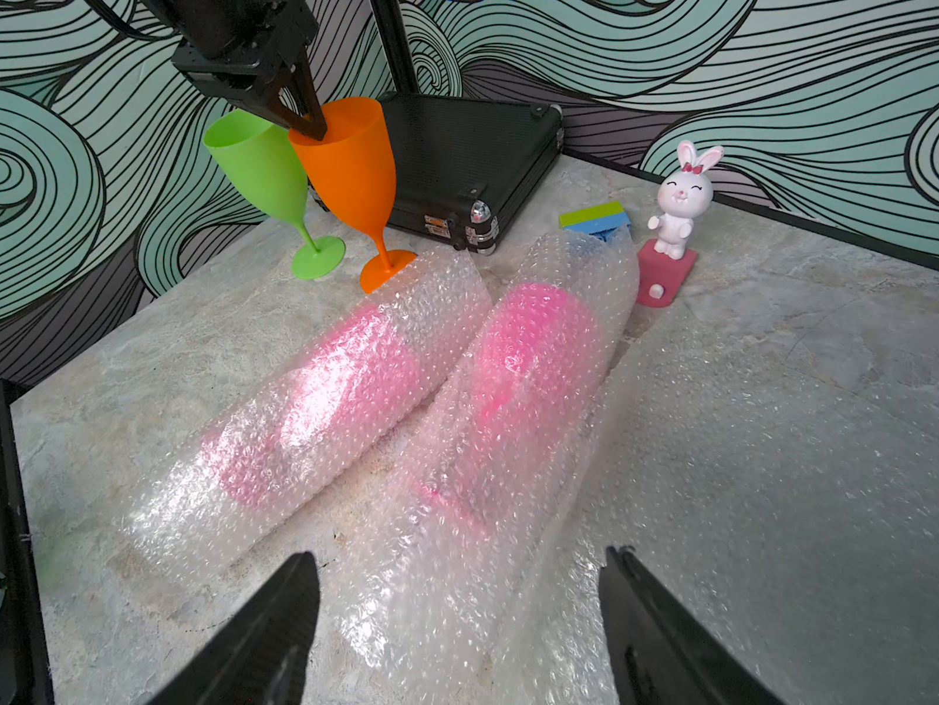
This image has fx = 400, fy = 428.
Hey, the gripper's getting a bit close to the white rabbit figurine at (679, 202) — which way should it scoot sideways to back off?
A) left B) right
A
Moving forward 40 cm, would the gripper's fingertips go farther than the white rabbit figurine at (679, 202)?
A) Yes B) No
A
